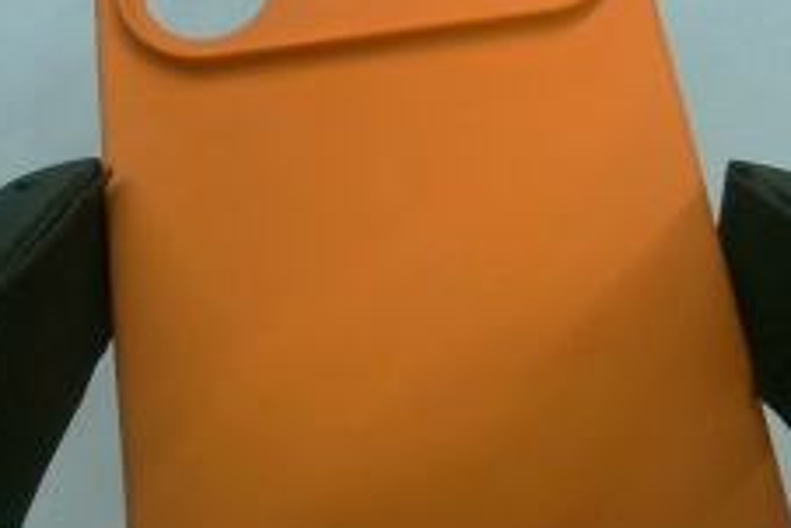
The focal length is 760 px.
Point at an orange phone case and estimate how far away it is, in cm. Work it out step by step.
Position in the image: (435, 375)
Opposite edges: (109, 197), (696, 157)
Size in pixels = sqrt((696 - 109)**2 + (197 - 157)**2) = 588 px
Real size ~ 6.8 cm
Distance = focal length * real size / size in pixels = 760 * 6.8 / 588 = 8.8 cm
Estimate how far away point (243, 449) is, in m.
0.080
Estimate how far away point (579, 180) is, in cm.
8.6
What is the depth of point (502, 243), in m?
0.084
